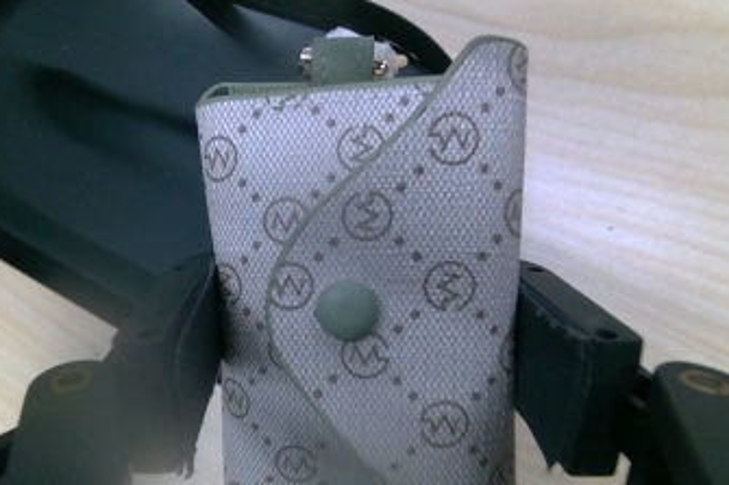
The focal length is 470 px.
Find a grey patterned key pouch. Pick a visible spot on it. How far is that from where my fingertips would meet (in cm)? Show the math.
Where the fingertips would meet: at (347, 286), depth ≈ 11.2 cm
Grey patterned key pouch: at (366, 292), depth ≈ 7.7 cm
Ahead = object depth - fingertip depth = 7.7 - 11.2 = -3.5 cm
Right of the fingertips ≈ 0.0 cm
Down from the fingertips ≈ -0.1 cm
Distance = sqrt(ahead^2 + right^2 + down^2) = sqrt((-3.5)^2 + 0.0^2 + (-0.1)^2) = 3.5 cm
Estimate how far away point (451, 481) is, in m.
0.081
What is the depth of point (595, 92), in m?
0.172
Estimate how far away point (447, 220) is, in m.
0.074
